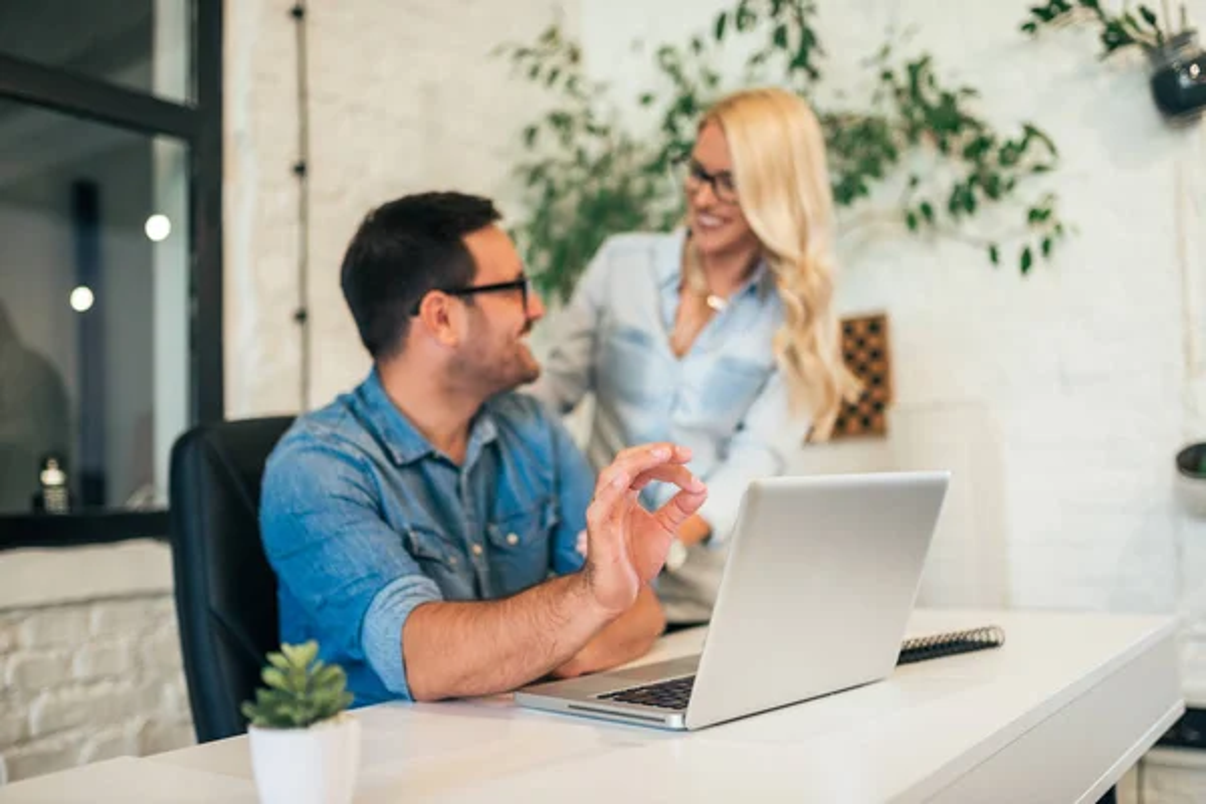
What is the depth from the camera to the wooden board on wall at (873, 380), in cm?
318.8
